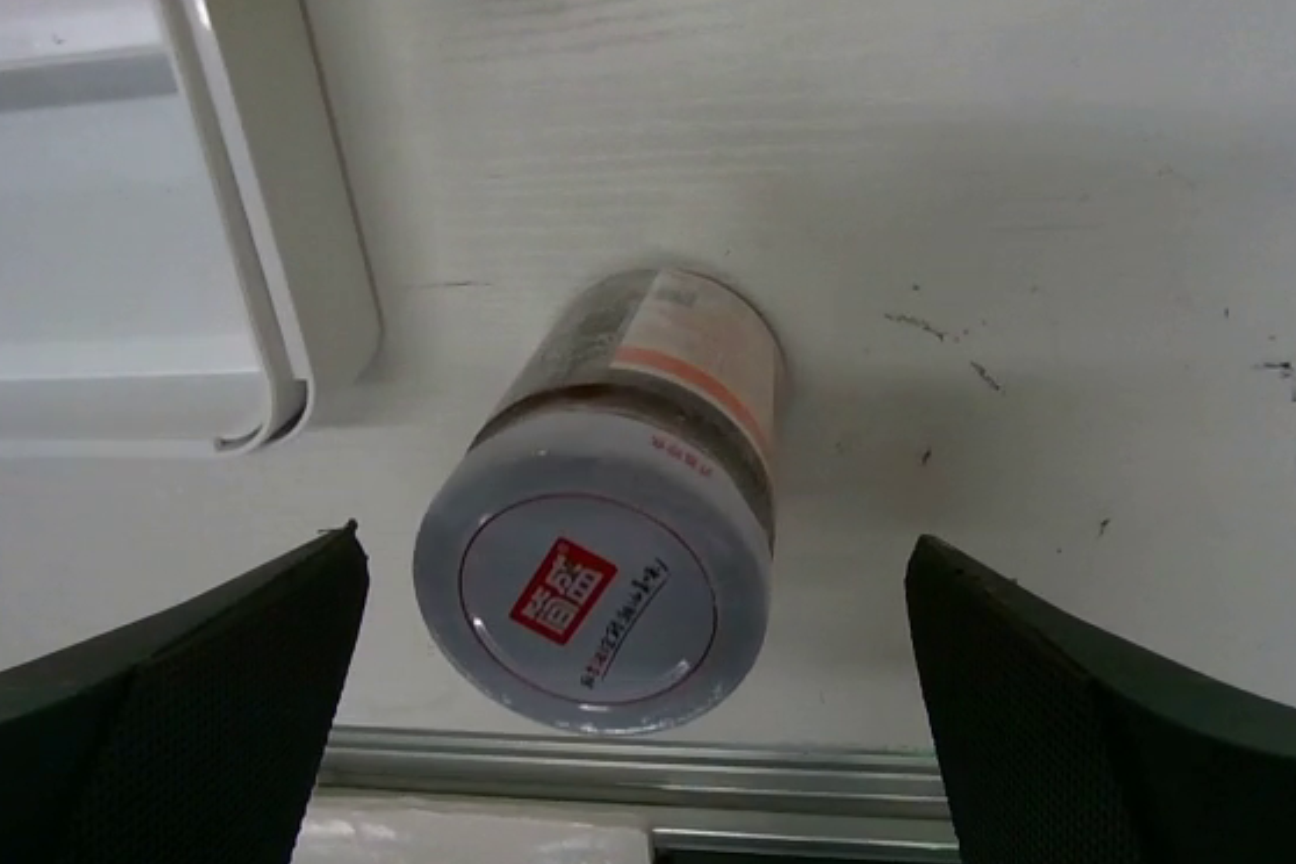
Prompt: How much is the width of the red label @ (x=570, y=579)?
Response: Around 11 mm, I'd say.

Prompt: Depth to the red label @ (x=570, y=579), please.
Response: It's about 149 mm away.

